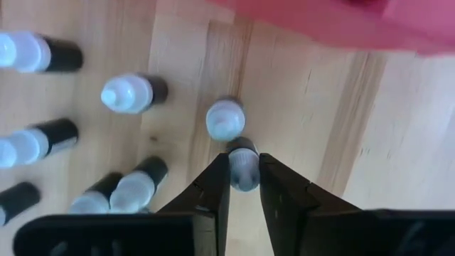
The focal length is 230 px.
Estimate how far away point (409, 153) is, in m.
0.136
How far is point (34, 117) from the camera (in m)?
0.144
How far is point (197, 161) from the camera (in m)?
0.144
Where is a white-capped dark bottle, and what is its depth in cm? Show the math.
Position in the image: (33, 52)
Endpoints: (41, 35), (41, 72)
Apparent size = 72 − 35 = 37 px
Physical size ≈ 1.8 cm
Depth = focal length × physical size / apparent size = 230 × 1.8 / 37 = 11.2 cm
